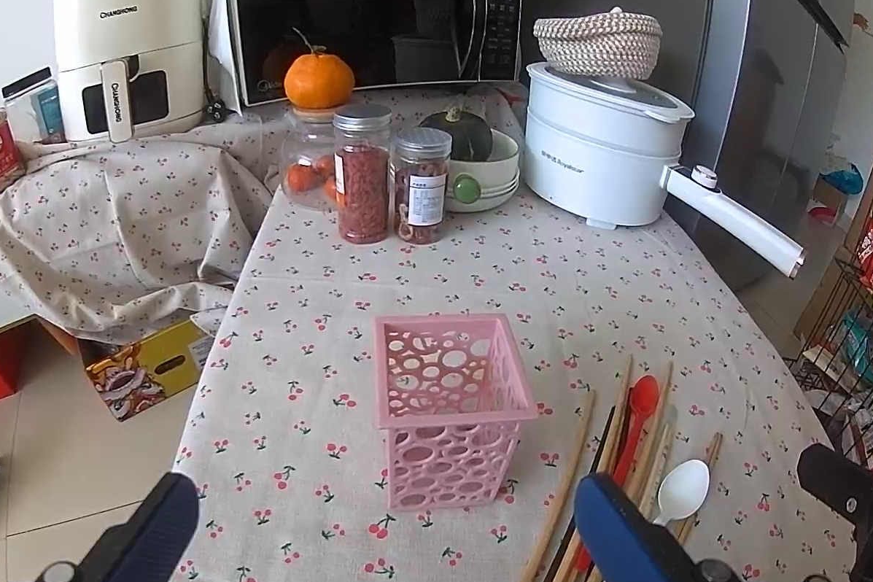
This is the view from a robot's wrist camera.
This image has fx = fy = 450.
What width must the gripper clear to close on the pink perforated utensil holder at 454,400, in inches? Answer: It measures about 3.0 inches.
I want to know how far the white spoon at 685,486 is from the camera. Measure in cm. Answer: Around 25.6 centimeters.
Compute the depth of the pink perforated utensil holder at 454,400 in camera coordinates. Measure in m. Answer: About 0.296 meters from the camera.
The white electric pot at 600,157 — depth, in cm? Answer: I'd estimate 45.1 centimeters.
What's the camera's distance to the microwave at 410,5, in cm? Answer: That's 50.0 centimeters.
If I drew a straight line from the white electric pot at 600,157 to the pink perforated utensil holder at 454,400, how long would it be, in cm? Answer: 36.9 centimeters or so.
